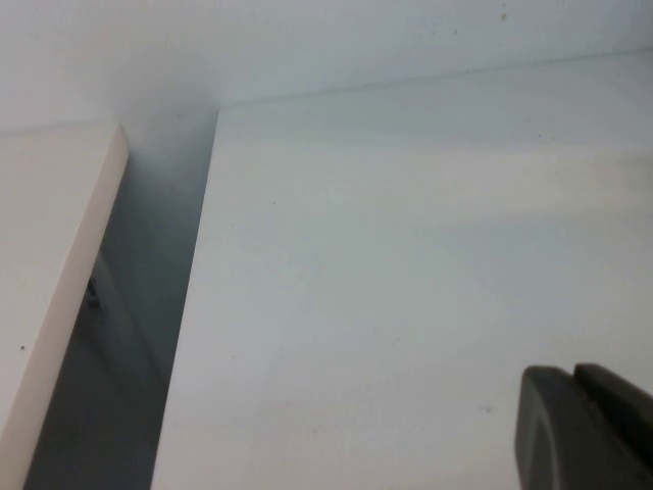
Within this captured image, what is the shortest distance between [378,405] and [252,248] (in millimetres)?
141

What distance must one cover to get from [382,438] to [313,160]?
0.811ft

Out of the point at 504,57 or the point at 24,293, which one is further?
the point at 504,57

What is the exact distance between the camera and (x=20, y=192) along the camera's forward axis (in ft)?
1.48

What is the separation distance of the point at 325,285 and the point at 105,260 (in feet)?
1.28

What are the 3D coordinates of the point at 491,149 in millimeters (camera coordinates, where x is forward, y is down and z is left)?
(464, -78, -127)

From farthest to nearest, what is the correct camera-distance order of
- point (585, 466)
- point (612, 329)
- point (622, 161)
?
point (622, 161), point (612, 329), point (585, 466)

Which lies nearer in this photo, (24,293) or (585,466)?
(585,466)

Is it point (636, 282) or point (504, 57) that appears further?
point (504, 57)

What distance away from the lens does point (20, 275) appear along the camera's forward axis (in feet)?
1.24

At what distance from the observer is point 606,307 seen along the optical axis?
33.0 centimetres

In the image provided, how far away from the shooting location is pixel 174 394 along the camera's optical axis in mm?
299

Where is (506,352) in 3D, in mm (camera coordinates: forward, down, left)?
(309, 50, -92)

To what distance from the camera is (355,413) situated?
285 mm

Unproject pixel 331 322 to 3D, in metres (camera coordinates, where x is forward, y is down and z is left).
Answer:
(0.331, 0.037, -0.005)

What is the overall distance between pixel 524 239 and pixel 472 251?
35 mm

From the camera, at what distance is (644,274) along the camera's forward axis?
350 millimetres

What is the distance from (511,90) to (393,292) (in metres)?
0.28

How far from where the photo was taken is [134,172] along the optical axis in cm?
59.8

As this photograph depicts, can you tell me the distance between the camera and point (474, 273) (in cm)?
35.7

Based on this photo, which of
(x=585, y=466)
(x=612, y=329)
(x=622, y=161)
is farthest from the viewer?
(x=622, y=161)

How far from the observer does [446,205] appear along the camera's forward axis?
0.41m

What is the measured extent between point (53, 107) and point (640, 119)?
0.49 m
